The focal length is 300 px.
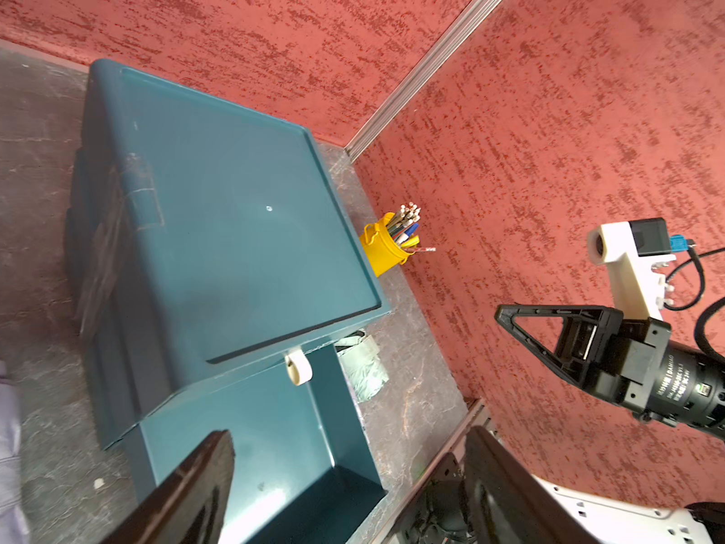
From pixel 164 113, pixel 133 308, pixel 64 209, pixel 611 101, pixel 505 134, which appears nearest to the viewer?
pixel 133 308

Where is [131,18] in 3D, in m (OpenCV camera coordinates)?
(-0.332, -0.340, 0.416)

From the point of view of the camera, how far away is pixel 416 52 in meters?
0.727

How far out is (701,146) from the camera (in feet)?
1.699

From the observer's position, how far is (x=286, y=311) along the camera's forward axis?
0.669 feet

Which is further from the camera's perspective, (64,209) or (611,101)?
(611,101)

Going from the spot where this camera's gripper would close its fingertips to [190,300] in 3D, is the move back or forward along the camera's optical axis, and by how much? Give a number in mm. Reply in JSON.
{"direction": "forward", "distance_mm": 64}

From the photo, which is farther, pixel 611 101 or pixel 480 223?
pixel 480 223

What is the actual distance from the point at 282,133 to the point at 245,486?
31.3cm

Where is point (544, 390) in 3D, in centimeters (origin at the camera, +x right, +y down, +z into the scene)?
(39.3, 24.0, 68.7)

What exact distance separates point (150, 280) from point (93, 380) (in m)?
0.181

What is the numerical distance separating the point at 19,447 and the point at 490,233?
0.779 meters

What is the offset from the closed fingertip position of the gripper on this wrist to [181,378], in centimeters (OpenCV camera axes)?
(-8.1, -0.2, 4.6)

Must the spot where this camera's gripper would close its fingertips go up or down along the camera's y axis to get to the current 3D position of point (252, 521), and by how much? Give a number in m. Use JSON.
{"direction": "down", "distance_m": 0.162}

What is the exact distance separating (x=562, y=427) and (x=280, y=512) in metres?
0.640

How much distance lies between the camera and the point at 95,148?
18.7cm

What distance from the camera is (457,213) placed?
2.518 ft

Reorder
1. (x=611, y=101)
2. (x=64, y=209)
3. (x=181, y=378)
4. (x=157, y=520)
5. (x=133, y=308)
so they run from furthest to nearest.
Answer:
(x=611, y=101), (x=64, y=209), (x=133, y=308), (x=181, y=378), (x=157, y=520)

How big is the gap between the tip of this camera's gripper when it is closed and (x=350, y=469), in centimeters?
28.2

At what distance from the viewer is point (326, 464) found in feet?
1.112

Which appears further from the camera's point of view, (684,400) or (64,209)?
(64,209)

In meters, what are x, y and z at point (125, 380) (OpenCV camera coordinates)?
(-0.153, 0.065, 0.188)

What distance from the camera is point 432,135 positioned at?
0.786m

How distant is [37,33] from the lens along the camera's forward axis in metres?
0.382

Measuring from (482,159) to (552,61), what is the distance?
0.661ft

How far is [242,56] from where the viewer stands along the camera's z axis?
538mm

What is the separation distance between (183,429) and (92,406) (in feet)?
0.303
